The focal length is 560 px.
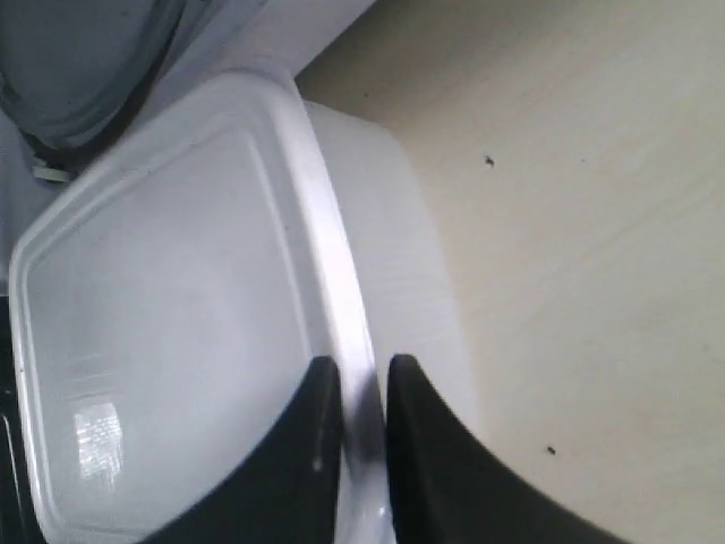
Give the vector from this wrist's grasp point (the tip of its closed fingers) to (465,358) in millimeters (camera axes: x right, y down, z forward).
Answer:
(29, -2, 46)

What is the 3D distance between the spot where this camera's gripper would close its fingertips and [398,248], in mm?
63

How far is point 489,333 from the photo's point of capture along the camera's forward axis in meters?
0.16

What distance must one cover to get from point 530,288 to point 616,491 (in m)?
0.05

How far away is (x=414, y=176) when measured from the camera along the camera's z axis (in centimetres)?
17.8

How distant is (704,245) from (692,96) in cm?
3.4

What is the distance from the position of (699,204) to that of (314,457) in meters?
0.10

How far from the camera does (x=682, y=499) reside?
13.2 centimetres

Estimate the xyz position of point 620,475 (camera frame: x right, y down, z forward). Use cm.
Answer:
(6.5, 5.6, 14.1)

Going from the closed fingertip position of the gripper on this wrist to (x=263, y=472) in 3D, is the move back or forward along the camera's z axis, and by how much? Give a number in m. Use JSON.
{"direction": "back", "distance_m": 0.044}

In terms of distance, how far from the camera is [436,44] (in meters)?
0.17

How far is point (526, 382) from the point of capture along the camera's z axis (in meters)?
0.15

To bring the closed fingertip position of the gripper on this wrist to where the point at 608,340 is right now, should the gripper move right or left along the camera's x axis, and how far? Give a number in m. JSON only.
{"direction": "right", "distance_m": 0.060}

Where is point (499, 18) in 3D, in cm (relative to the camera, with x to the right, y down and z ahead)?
(3.9, -6.5, 15.9)

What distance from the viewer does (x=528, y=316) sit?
154 mm

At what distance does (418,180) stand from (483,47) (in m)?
0.04

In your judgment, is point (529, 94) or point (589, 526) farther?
point (529, 94)

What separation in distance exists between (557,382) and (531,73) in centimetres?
8.3

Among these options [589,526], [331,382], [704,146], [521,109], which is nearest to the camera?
[589,526]

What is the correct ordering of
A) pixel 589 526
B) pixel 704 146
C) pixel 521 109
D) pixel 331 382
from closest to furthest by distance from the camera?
1. pixel 589 526
2. pixel 331 382
3. pixel 704 146
4. pixel 521 109

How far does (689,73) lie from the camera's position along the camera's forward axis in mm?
128

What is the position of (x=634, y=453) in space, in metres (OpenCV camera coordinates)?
(0.067, 0.050, 0.139)

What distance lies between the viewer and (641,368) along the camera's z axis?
0.444 feet

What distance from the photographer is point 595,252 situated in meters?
0.14

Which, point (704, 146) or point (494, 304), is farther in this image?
point (494, 304)

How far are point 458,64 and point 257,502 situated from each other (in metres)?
0.14

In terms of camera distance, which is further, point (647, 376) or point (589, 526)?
point (647, 376)
